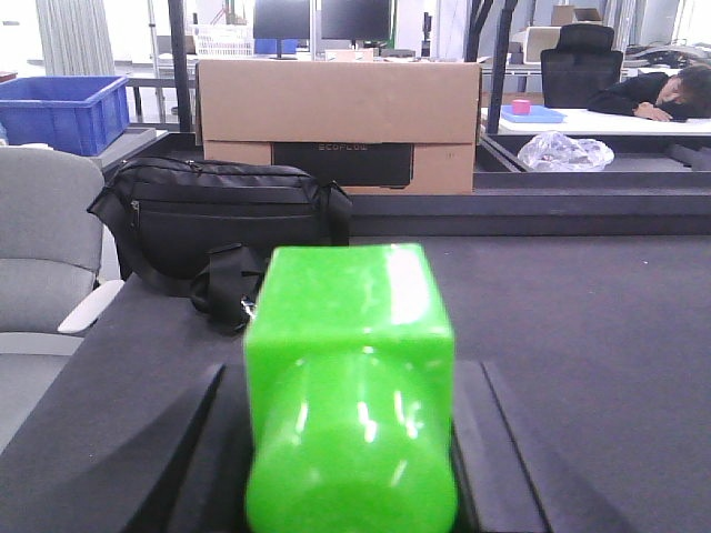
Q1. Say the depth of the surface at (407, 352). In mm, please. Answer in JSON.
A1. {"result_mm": 82}

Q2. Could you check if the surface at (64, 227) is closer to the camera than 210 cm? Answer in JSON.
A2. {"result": true}

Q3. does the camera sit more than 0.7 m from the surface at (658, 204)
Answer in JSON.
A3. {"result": true}

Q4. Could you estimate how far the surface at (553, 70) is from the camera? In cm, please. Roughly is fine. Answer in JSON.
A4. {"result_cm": 289}

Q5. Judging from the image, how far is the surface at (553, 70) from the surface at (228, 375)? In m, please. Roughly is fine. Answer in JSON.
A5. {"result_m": 3.14}

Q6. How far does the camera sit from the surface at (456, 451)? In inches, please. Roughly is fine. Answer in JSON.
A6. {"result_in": 3}

